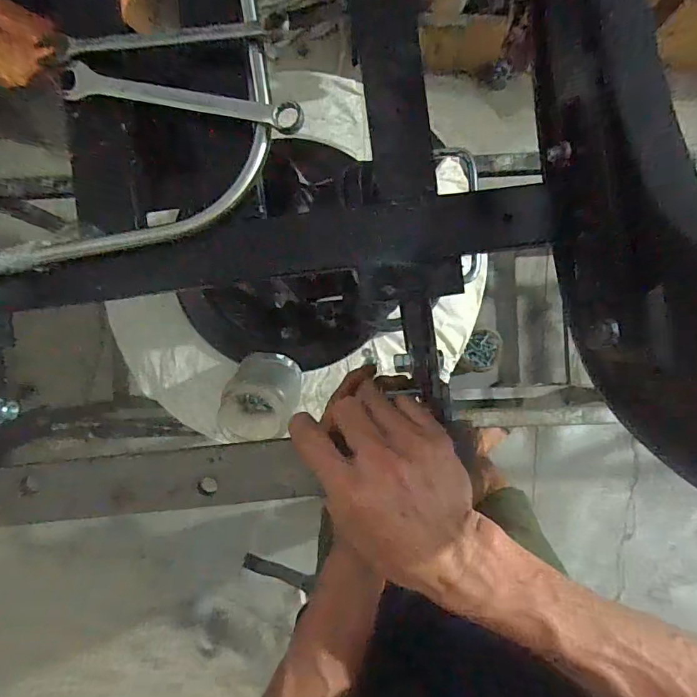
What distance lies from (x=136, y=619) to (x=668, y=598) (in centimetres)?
164.4

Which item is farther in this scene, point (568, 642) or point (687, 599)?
point (687, 599)

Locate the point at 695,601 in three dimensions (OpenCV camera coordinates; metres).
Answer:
(1.027, 0.748, 1.378)

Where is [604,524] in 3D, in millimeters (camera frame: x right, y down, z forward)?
(758, 521, 1379)

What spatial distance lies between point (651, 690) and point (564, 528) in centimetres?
123.0

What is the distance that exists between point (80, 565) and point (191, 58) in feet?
5.834

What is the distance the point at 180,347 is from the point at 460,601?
59.9 cm

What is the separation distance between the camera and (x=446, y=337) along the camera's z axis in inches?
29.72

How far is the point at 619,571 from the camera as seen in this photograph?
1371 mm

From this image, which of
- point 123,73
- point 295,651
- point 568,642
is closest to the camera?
point 568,642

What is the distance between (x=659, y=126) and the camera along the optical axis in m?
0.253

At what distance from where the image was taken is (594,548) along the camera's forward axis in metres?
1.364

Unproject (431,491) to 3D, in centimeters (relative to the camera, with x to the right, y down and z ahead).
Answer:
(4.9, 8.4, 27.4)

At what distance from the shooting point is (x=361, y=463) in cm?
26.7

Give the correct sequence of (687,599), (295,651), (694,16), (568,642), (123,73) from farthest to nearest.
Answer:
(687,599), (694,16), (295,651), (123,73), (568,642)

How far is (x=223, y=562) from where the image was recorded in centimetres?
149.1

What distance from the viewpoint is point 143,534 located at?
1.527 meters

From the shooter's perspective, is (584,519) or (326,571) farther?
(584,519)

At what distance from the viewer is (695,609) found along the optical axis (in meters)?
1.372

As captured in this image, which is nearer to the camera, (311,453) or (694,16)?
(311,453)

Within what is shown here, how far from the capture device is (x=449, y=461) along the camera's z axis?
0.290 metres

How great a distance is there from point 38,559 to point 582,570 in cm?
169.0

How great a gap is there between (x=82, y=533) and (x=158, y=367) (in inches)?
43.74
